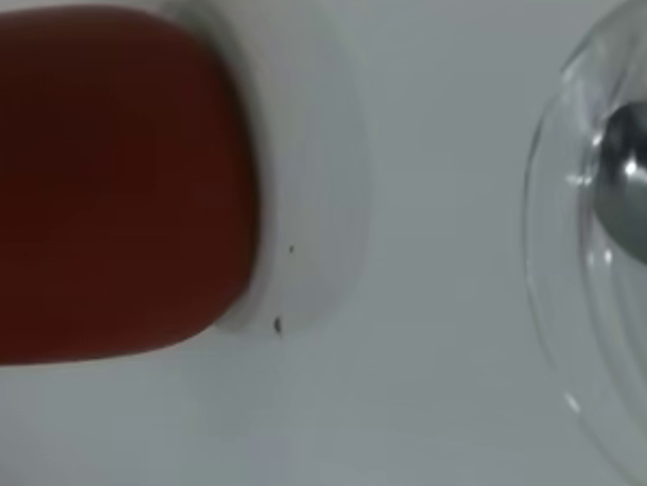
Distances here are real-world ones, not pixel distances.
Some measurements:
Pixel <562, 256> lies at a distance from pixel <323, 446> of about 11.6 cm.
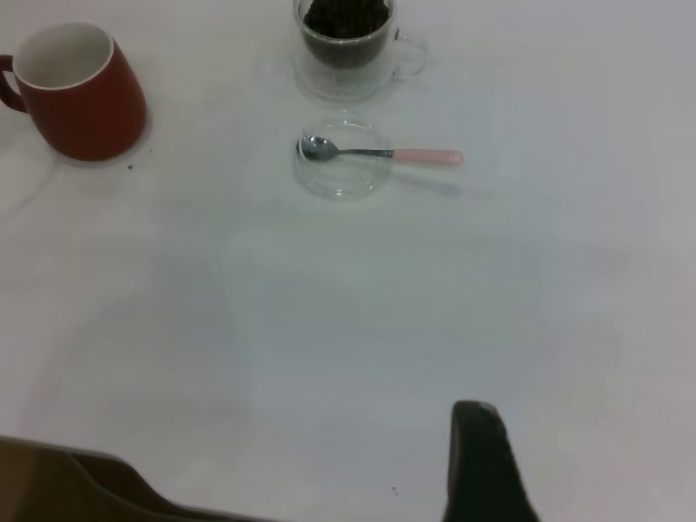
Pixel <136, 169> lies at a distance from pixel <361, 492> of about 32.4 cm.
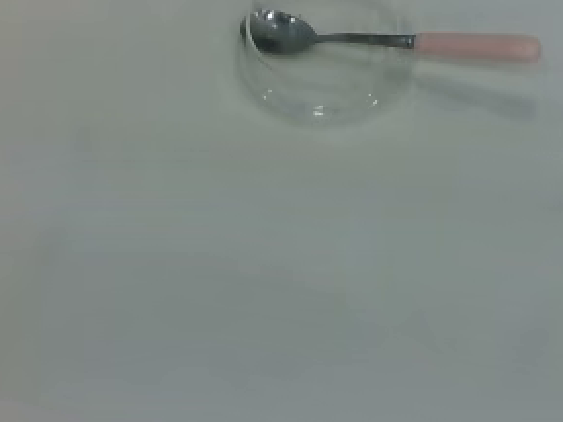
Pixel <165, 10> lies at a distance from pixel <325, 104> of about 9.6 cm.
